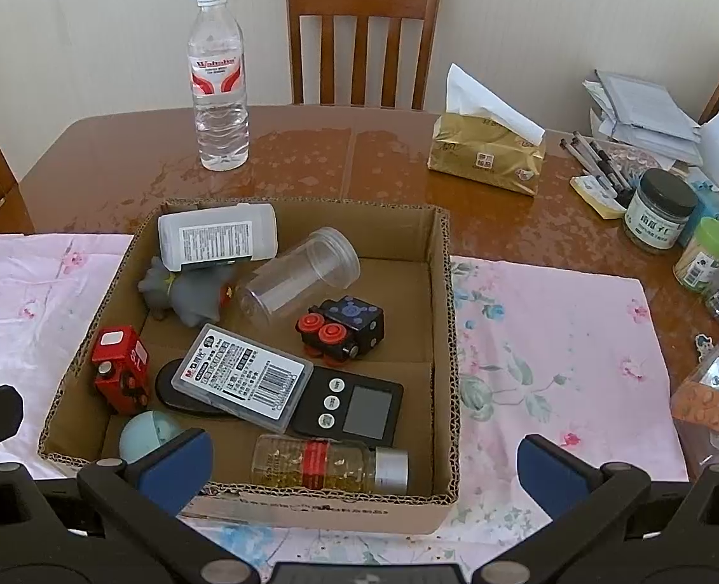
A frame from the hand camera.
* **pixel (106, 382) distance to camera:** 28.0cm
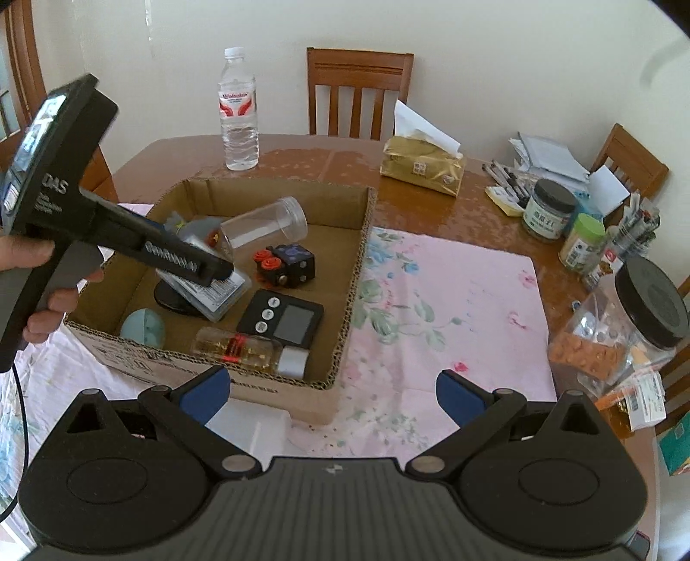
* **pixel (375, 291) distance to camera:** 34.2cm
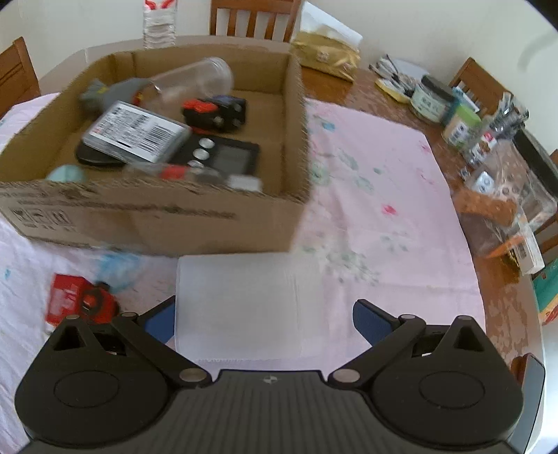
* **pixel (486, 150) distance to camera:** 29.5cm
